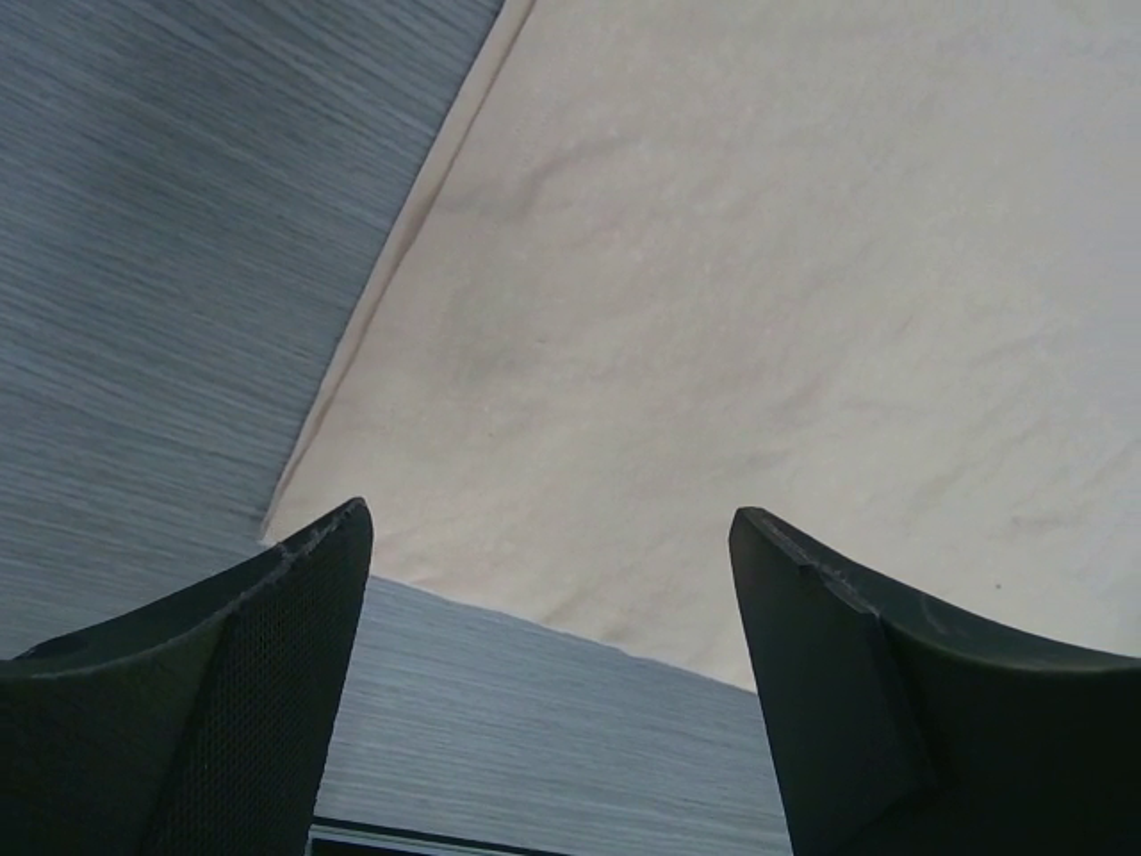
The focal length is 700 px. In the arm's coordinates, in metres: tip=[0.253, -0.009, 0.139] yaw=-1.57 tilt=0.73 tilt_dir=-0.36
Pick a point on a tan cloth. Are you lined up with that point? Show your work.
Tan cloth: at (774, 254)
Going straight down, the gripper lands at: (461, 416)
Offset right in the picture ≈ 0.131 m
Offset up in the picture ≈ 0.062 m
Picture right, in the arm's axes = (cos(yaw), sin(yaw)) = (cos(-1.57), sin(-1.57)) = (0.001, -1.000)
Picture up, in the arm's axes = (-sin(yaw), cos(yaw)) = (1.000, 0.001)
Move = offset right · picture right + offset up · picture up = 0.131 · (0.001, -1.000) + 0.062 · (1.000, 0.001) = (0.062, -0.131) m
Goal = tip + move = (0.253, -0.009) + (0.062, -0.131) = (0.315, -0.140) m
Distance to move = √(0.062² + (-0.131)²) = 0.145 m
Lined up (within 0.02 m)? 0.145 ≥ 0.02, so no
